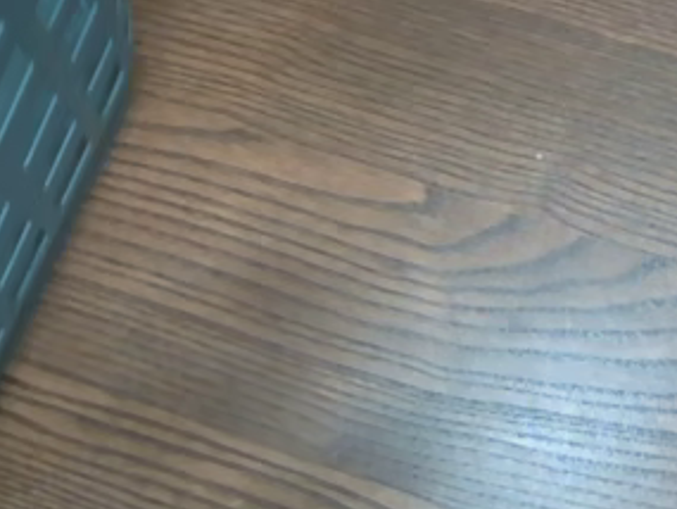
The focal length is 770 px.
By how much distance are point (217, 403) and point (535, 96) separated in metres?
0.185

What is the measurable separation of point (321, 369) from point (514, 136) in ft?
0.418

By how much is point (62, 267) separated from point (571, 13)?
9.61 inches

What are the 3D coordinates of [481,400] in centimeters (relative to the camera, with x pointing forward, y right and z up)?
(30.4, 5.7, -5.8)

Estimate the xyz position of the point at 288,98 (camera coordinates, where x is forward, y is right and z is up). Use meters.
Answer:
(0.335, -0.021, 0.066)

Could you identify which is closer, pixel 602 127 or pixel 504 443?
pixel 504 443

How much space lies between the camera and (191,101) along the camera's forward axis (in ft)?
1.100

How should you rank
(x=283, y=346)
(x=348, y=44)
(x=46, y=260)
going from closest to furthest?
(x=46, y=260)
(x=283, y=346)
(x=348, y=44)

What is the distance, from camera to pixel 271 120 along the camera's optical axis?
33.3 centimetres

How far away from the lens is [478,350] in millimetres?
308

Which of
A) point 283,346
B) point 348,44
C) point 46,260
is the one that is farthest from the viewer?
point 348,44

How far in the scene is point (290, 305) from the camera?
31.4 cm

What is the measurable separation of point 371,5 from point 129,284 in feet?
0.524

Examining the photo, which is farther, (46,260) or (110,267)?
(110,267)

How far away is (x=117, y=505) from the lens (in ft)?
0.974

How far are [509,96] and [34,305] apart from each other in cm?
21.7

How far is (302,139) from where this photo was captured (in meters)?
0.331

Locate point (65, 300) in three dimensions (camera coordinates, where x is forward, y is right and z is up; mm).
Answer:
(316, -112, -19)

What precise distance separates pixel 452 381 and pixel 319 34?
16.0 centimetres

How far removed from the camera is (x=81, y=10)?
242mm

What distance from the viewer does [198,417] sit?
0.998 ft

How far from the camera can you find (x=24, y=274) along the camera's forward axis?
27.2 cm
